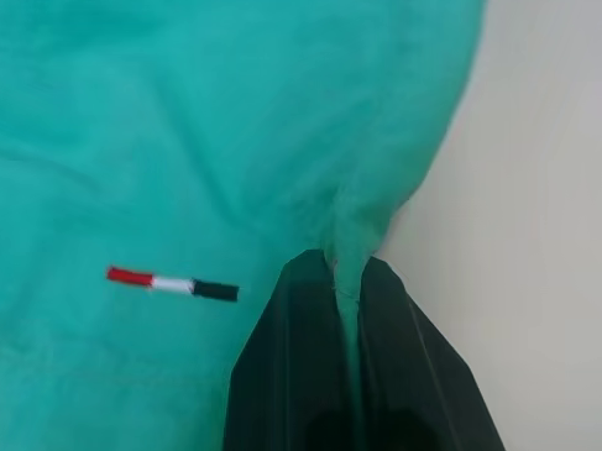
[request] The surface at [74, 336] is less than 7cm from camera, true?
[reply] No
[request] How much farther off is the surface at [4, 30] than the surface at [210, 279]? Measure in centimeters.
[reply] 3.9
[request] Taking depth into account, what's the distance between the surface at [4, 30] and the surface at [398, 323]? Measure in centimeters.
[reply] 15.4
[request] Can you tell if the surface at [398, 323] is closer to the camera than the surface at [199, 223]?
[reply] Yes
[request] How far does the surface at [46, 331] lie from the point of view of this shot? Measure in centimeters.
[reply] 11.3
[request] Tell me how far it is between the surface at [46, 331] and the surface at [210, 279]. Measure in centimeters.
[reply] 4.2
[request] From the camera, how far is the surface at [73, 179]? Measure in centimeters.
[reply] 12.9
